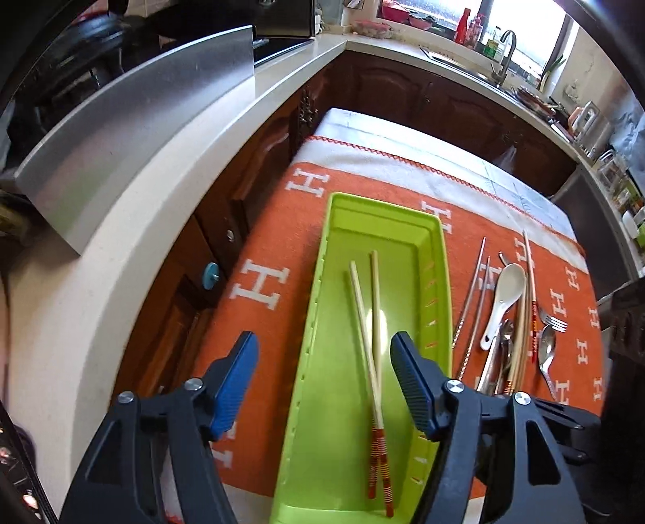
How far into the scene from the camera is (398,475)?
15.5 centimetres

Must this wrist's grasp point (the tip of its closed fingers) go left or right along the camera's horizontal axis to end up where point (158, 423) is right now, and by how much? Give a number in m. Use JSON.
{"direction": "left", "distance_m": 0.056}

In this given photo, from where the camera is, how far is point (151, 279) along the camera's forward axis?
6.15 inches

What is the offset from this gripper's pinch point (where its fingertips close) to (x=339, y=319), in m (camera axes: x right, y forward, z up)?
(0.017, 0.090, -0.007)

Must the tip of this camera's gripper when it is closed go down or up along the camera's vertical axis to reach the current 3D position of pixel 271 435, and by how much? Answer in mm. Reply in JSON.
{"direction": "down", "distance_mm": 98}

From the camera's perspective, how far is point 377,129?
400 millimetres

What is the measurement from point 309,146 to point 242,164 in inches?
4.15

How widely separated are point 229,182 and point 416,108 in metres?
0.813

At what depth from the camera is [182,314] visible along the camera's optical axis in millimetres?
264

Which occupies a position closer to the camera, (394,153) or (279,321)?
(279,321)

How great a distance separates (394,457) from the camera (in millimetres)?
164

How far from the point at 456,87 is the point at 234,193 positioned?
0.858 metres

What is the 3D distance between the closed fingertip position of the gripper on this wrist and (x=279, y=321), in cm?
9.3

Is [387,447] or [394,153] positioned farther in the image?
[394,153]

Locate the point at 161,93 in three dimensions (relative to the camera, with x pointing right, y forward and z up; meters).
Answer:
(-0.145, 0.144, 0.163)

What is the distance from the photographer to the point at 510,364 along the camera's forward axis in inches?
8.10

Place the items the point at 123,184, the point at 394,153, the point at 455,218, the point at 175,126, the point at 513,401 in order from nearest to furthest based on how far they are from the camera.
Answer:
the point at 513,401 → the point at 123,184 → the point at 175,126 → the point at 455,218 → the point at 394,153

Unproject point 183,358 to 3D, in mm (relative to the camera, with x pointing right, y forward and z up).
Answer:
(-176, 270, -108)

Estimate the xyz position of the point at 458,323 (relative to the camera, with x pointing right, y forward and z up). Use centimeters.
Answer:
(14.6, 23.1, -5.3)

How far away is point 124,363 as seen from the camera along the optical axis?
15.5 cm

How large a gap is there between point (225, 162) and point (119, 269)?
5.95 inches

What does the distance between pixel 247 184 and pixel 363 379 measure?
0.309 metres

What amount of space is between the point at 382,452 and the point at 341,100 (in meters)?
1.014

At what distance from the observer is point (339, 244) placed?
0.258 m

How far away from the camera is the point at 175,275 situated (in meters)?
0.224

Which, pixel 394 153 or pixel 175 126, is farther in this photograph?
pixel 394 153

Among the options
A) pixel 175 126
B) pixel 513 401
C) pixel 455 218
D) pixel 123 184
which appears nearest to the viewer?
pixel 513 401
